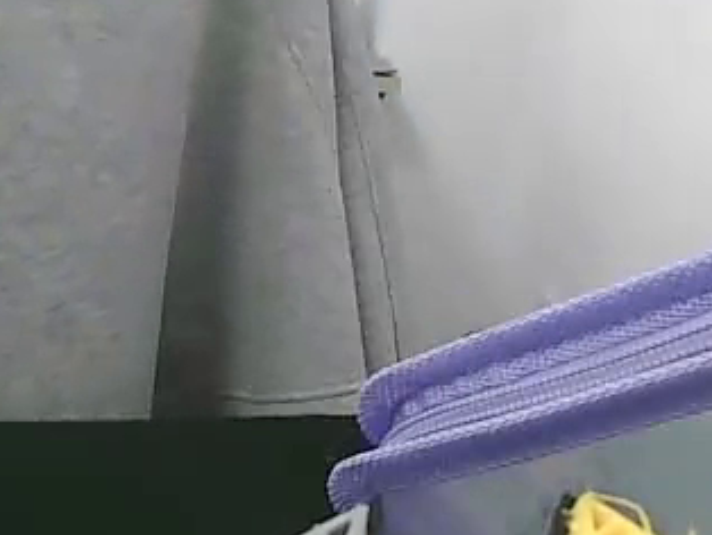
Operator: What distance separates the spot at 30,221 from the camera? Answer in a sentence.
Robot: The spot at 30,221 appears at a camera distance of 23.6 inches.
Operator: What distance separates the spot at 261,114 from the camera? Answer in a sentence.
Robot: The spot at 261,114 appears at a camera distance of 26.1 inches.
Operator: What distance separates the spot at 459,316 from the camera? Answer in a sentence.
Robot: The spot at 459,316 appears at a camera distance of 80.7 inches.
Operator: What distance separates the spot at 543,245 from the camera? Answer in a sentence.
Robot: The spot at 543,245 appears at a camera distance of 67.9 inches.
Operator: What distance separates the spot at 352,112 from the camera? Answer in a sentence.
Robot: The spot at 352,112 appears at a camera distance of 26.6 inches.
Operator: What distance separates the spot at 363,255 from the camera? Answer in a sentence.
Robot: The spot at 363,255 appears at a camera distance of 27.4 inches.
